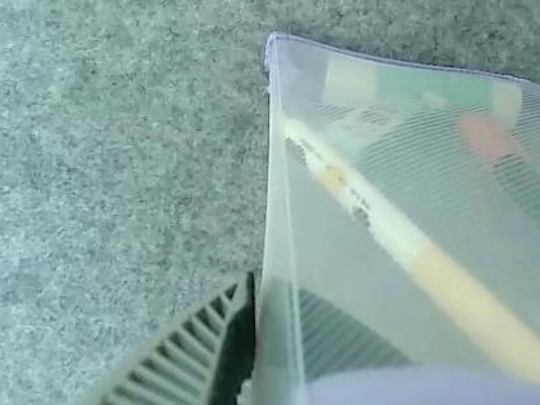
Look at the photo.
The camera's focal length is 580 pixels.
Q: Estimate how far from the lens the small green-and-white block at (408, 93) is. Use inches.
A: about 9.7 inches
